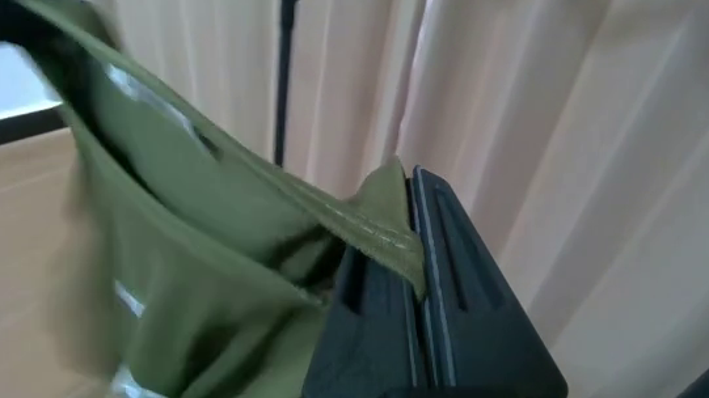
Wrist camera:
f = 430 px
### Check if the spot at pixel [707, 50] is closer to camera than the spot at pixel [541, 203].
yep

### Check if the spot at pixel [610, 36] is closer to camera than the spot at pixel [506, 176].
yep

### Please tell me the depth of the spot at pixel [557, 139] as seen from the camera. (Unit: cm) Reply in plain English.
The camera is separated from the spot at pixel [557, 139] by 71.8 cm.

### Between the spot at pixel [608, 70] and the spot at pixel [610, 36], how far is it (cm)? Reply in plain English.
The estimated distance from the spot at pixel [608, 70] to the spot at pixel [610, 36] is 5.0 cm.

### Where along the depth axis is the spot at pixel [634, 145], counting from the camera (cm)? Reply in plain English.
From the look of it, the spot at pixel [634, 145] is 64.7 cm from the camera.

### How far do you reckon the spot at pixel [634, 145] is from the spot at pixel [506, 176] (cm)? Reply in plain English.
The spot at pixel [506, 176] lies at a distance from the spot at pixel [634, 145] of about 22.2 cm.

